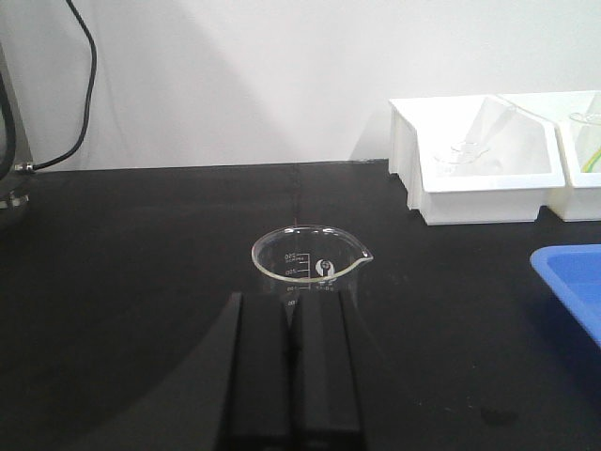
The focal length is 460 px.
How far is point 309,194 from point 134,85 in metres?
0.345

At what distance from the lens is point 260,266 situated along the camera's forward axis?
0.303 m

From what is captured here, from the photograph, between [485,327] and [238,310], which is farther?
[485,327]

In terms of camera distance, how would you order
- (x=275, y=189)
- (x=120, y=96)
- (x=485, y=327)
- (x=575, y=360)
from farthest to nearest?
(x=120, y=96) > (x=275, y=189) > (x=485, y=327) > (x=575, y=360)

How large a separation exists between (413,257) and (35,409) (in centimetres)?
36.5

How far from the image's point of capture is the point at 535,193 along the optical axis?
0.535 meters

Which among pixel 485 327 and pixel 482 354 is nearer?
pixel 482 354

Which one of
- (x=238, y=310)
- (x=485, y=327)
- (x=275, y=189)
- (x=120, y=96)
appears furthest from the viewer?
(x=120, y=96)

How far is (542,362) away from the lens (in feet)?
1.154

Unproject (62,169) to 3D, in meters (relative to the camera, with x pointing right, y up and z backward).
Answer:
(-0.405, 0.068, -0.803)

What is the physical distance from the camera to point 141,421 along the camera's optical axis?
0.218 feet

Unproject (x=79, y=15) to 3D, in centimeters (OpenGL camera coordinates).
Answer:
(-32.2, 28.9, -68.7)

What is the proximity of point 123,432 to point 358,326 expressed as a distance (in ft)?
0.166

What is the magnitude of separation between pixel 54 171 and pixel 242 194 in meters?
0.369

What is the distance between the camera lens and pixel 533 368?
34.6 centimetres

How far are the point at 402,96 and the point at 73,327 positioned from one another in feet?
1.924

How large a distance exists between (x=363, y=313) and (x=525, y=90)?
1.786 feet

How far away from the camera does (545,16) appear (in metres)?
0.707

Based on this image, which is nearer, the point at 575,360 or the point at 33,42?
the point at 575,360

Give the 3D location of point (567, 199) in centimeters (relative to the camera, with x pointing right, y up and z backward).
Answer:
(31.8, 1.1, -54.2)

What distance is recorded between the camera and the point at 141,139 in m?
0.786

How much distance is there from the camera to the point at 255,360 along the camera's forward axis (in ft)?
0.288

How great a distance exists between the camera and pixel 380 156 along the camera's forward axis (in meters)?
0.801
